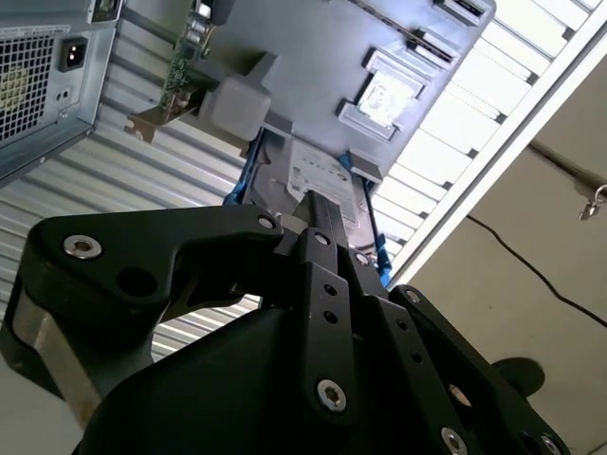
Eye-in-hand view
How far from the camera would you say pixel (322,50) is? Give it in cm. 31.4
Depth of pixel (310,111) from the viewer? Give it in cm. 34.1
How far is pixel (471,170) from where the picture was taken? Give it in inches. 14.9
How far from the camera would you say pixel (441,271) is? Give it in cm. 146.3
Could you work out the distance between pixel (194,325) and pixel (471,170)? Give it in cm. 39.1
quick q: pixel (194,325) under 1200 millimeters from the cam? yes
